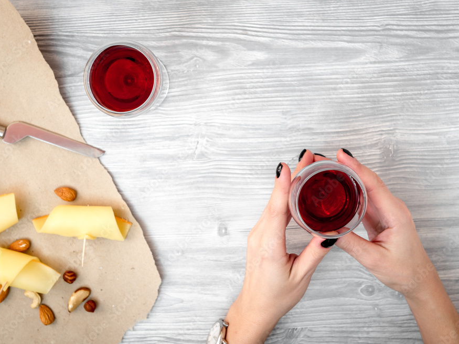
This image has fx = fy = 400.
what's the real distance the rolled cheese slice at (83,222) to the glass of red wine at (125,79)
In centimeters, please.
My estimate is 14.4 cm.

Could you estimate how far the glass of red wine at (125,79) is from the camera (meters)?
That's 0.377 m.

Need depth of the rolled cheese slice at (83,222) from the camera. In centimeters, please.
39.3 cm or so.

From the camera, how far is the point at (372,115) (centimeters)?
About 41.0 cm.

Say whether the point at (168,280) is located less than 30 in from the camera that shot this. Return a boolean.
true

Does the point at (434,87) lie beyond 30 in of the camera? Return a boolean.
false

